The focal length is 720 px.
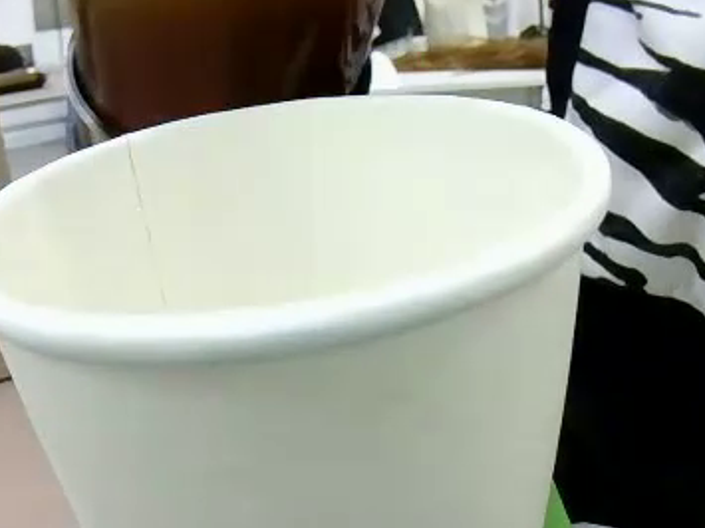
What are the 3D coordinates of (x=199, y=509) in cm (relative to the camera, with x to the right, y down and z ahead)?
(-1.5, 2.5, 6.9)

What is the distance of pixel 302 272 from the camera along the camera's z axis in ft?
0.445

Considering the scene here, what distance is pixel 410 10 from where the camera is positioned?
3.165 metres

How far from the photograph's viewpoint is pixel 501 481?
0.078 meters

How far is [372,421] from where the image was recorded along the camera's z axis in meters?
0.065

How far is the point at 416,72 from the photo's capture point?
68.90 inches

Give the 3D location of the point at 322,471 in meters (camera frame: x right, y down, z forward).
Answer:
(-0.003, 0.019, 0.066)

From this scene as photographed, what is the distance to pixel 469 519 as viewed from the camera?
0.253 ft

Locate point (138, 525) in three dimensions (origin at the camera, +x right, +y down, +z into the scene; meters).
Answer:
(-0.023, 0.029, 0.073)

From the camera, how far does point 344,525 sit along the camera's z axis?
70mm

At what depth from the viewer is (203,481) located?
6.6cm

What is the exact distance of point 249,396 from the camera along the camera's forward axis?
61 mm
